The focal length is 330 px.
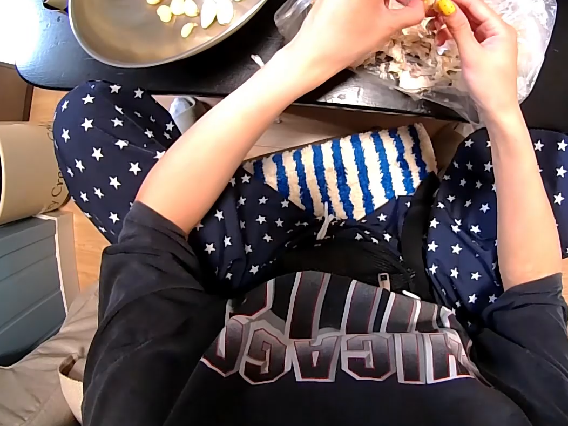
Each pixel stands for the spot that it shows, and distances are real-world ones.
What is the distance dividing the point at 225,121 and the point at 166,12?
0.658ft

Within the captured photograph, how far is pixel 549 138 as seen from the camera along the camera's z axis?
0.921 ft

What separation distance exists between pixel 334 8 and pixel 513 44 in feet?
0.505

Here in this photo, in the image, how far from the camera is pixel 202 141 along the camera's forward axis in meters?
0.259

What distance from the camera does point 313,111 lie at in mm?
754

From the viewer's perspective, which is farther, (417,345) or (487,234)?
(487,234)

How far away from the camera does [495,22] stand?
0.197 meters

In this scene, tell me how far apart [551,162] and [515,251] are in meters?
0.114

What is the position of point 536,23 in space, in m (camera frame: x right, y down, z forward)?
(0.240, -0.195, 0.218)

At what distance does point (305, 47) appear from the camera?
0.225 meters

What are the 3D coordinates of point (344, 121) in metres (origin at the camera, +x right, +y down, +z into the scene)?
(0.140, -0.219, 0.768)

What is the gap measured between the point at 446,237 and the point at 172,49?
395 millimetres

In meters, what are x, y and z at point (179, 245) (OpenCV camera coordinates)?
(-0.096, 0.029, 0.290)

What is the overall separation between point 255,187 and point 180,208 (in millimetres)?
152

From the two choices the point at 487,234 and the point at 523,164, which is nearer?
the point at 523,164

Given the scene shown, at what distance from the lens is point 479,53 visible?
212 millimetres

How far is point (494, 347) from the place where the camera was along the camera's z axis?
0.254 meters

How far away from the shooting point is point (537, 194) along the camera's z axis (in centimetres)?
24.7

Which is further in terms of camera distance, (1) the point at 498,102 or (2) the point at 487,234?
(2) the point at 487,234

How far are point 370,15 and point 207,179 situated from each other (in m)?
0.180

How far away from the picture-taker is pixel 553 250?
0.847ft
